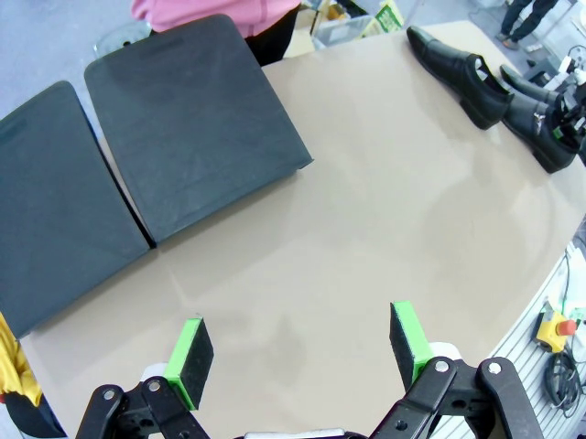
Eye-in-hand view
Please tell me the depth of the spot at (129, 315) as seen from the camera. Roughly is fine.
The spot at (129, 315) lies at roughly 37cm from the camera.
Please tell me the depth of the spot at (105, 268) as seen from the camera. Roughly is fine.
The spot at (105, 268) lies at roughly 32cm from the camera.
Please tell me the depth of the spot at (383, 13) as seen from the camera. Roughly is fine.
The spot at (383, 13) lies at roughly 155cm from the camera.
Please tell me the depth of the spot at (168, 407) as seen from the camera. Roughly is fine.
The spot at (168, 407) lies at roughly 8cm from the camera.
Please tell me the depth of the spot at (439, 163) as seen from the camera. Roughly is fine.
The spot at (439, 163) lies at roughly 52cm from the camera.
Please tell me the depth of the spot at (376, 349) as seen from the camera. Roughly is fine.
The spot at (376, 349) lies at roughly 41cm from the camera.
